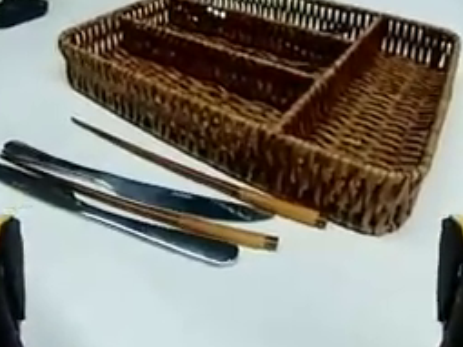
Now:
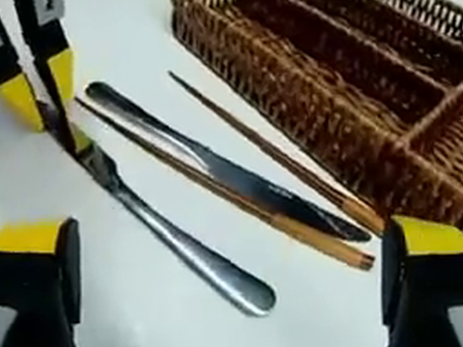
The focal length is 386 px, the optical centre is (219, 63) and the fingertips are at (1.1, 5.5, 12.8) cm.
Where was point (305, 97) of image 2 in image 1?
[188, 112]
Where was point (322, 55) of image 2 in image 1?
[205, 74]
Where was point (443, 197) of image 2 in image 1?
[323, 166]
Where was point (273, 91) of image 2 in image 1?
[161, 114]
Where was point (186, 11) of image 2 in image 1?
[77, 62]
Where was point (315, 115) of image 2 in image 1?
[199, 125]
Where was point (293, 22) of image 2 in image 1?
[173, 51]
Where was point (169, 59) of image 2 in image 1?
[70, 107]
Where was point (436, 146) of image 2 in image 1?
[320, 127]
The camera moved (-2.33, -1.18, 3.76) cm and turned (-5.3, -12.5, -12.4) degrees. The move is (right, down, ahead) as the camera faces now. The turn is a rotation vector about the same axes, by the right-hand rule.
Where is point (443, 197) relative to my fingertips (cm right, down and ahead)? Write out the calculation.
Same point in image 1: (323, 166)
Lens distortion: too large to triangulate
Depth ≈ 16.8 cm
Right of the camera ≈ 11.7 cm
Down from the camera ≈ 7.0 cm
From the fingertips = (right, down, depth) - fingertips = (11.7, 7.0, 16.8) - (1.1, 5.5, 12.8) = (10.6, 1.5, 4.0) cm
Is that point where the fingertips would close? no
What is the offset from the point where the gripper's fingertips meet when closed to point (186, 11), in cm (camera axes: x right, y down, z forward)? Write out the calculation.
Same point in image 1: (77, 62)
Lens distortion: too large to triangulate
Depth ≈ 34.5 cm
Right of the camera = (x - centre x) * depth / focal length = (186 - 219) * 34.5 / 386 = -2.9 cm
Down from the camera = (y - centre y) * depth / focal length = (11 - 63) * 34.5 / 386 = -4.6 cm
From the fingertips = (right, down, depth) - fingertips = (-2.9, -4.6, 34.5) - (1.1, 5.5, 12.8) = (-4.0, -10.1, 21.7) cm
Is that point where the fingertips would close? no
